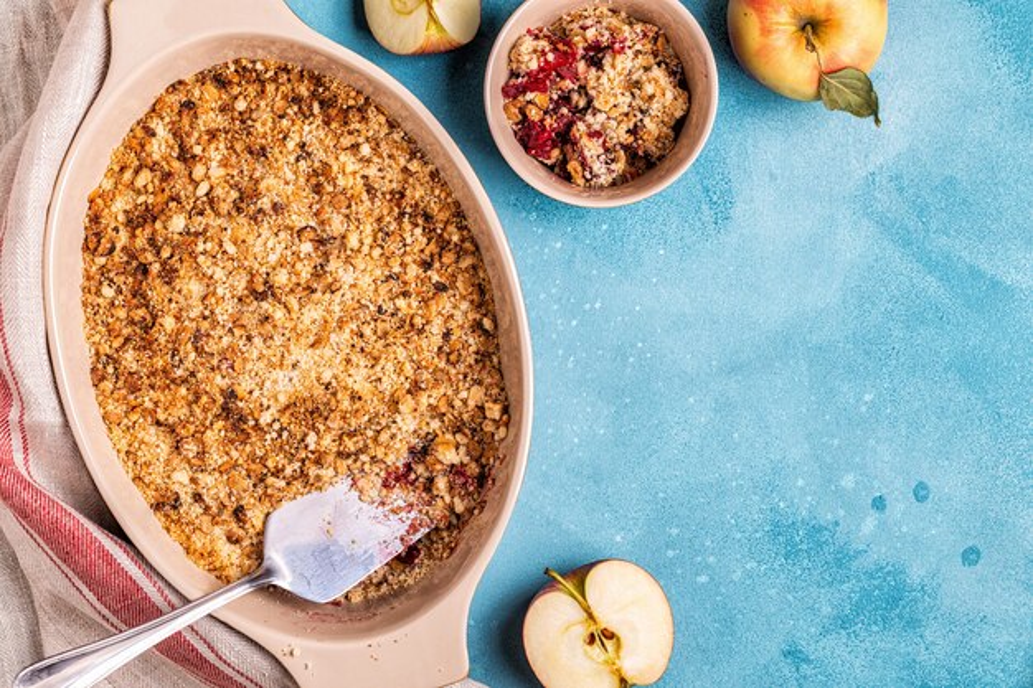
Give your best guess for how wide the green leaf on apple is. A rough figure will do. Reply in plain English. 2 cm or so.
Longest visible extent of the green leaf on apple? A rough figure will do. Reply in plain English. Probably 3 cm.
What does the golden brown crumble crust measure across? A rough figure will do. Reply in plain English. Approximately 19 cm.
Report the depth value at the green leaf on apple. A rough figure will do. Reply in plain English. Estimated at 75 cm.
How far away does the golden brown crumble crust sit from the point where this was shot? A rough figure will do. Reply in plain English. 75 cm.
